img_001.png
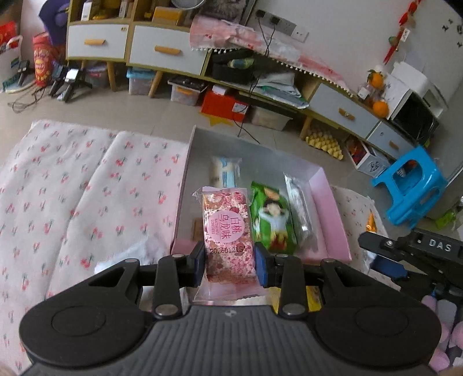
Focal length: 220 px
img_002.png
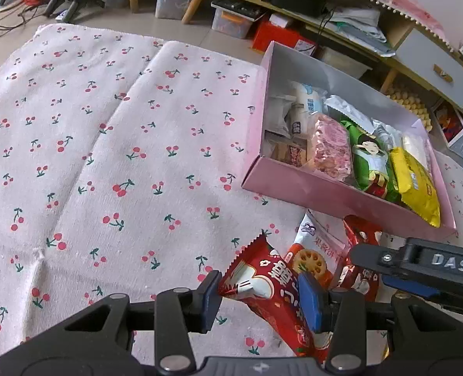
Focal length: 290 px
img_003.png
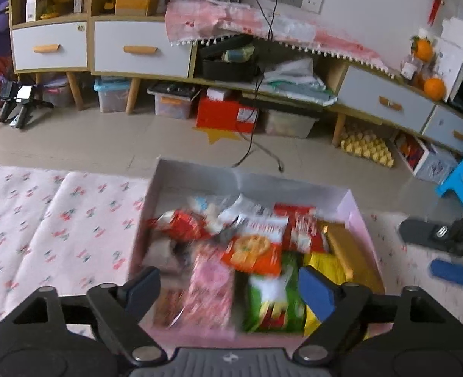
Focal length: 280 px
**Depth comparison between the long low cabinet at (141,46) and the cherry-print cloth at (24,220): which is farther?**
long low cabinet

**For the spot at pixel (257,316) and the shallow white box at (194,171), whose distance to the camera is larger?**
shallow white box at (194,171)

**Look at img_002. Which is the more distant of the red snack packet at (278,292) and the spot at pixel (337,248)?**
spot at pixel (337,248)

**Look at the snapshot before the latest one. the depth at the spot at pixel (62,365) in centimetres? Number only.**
5.0

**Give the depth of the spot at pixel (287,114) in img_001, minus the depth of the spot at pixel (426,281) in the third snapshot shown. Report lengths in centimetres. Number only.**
72.2

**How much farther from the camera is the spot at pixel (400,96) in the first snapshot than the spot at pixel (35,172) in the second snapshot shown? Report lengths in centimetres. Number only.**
62.1

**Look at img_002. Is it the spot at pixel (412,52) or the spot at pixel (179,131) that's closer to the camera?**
spot at pixel (179,131)

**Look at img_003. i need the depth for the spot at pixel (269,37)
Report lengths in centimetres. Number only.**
81.6

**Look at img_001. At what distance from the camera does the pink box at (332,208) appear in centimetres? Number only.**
32.5

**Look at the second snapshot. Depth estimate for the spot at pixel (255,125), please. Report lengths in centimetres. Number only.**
25.1

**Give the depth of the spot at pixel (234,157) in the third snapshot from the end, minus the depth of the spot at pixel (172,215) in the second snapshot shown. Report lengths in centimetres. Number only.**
14.0

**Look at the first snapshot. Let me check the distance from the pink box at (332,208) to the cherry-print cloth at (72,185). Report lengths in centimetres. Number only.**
39.2

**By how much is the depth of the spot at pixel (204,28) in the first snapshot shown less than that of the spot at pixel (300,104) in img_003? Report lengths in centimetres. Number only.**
28.4

